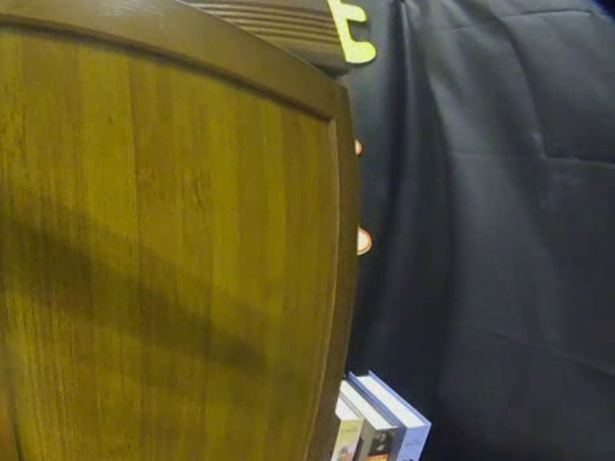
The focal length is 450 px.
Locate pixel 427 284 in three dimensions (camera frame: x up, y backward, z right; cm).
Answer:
(-9.8, -81.8, 23.6)

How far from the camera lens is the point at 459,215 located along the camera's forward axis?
0.821 meters

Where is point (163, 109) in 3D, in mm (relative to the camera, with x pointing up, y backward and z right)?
(44, -128, -40)

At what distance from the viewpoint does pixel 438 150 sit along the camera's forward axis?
838 millimetres

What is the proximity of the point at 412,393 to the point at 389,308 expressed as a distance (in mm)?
189

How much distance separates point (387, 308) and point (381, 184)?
0.836ft

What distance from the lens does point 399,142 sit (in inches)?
32.81

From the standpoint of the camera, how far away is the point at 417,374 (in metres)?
0.799

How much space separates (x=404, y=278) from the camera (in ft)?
2.697

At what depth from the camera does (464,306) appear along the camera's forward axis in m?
0.795

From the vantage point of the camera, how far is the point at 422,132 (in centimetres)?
83.9

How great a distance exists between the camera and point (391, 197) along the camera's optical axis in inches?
32.51

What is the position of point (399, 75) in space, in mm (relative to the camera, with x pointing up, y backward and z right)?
(364, -853, 228)

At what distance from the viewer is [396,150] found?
32.73 inches
